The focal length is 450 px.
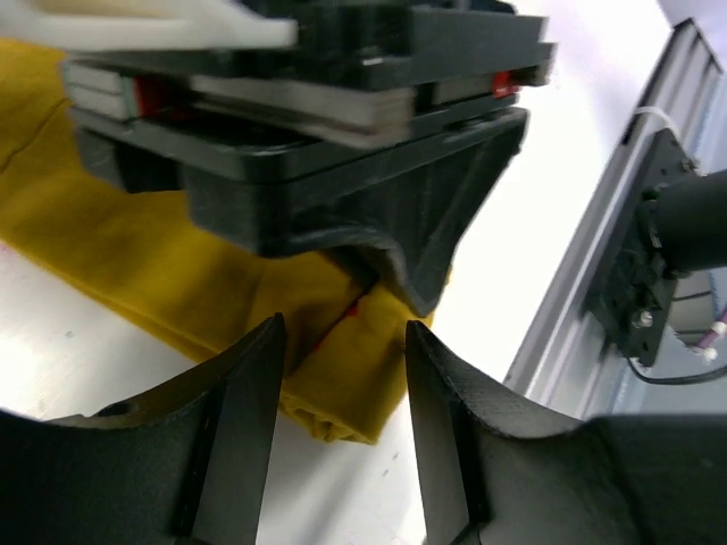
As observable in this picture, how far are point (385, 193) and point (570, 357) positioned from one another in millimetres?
210

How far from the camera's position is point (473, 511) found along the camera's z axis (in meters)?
0.06

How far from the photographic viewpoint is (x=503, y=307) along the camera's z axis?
235 millimetres

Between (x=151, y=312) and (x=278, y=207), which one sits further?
(x=151, y=312)

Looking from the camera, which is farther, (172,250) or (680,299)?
(680,299)

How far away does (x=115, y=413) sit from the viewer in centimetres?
7.0

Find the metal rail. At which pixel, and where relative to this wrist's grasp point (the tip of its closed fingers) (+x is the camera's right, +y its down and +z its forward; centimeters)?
[578,236], offset (14.5, -4.3, 13.5)

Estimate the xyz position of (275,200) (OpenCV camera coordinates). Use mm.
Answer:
(-12, -10, 60)

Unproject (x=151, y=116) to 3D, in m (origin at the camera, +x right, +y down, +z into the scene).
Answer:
(-0.034, -0.026, 0.071)

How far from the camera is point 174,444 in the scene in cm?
6.4

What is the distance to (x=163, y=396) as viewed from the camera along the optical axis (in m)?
0.08

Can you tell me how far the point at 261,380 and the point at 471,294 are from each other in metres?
0.14

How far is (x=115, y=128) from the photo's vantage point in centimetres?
7.6

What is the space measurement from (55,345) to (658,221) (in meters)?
0.34

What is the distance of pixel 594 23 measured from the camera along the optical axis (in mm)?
347

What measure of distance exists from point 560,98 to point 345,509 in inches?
11.28

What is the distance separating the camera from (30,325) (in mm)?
128

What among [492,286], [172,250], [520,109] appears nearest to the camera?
[520,109]
